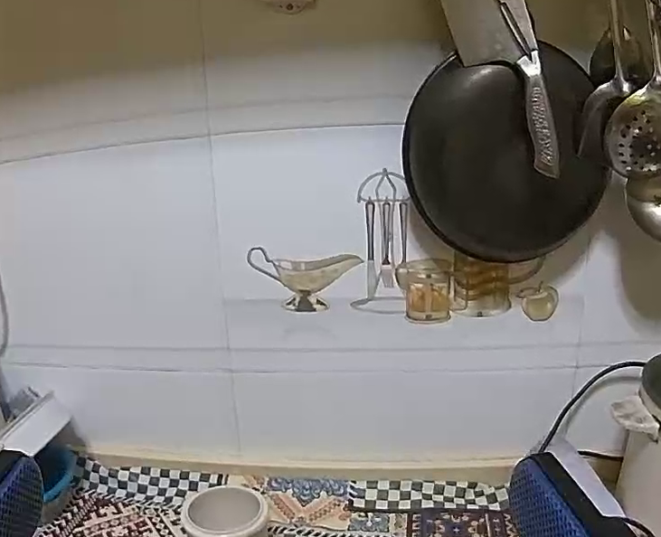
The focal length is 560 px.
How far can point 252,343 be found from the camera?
0.666 m

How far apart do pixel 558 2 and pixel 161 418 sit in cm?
70.8

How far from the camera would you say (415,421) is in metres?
0.674

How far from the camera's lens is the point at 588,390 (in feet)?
2.110

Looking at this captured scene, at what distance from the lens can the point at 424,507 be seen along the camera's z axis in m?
0.647

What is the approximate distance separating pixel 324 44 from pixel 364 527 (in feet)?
1.817

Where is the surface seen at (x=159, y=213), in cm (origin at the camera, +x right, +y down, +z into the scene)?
(-20.0, -6.6, 63.5)

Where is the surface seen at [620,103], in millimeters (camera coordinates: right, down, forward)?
(287, -163, 480)

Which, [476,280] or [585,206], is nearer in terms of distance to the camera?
[585,206]

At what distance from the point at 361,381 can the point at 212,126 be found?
0.347 m

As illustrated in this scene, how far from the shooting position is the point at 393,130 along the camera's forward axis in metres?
0.594

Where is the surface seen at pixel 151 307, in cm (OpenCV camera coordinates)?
(-22.1, 4.8, 66.5)

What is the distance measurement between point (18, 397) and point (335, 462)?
42.4cm

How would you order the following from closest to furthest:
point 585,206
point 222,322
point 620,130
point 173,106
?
point 620,130 → point 585,206 → point 173,106 → point 222,322

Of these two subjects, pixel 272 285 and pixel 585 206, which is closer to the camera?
pixel 585 206

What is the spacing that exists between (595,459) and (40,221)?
79.5 centimetres

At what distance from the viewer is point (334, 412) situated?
2.229 feet

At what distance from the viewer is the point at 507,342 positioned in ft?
2.104

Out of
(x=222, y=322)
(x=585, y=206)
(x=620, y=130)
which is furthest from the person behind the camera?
(x=222, y=322)

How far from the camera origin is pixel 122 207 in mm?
636

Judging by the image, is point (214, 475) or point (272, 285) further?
point (214, 475)

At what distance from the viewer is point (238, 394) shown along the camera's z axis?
2.243 ft
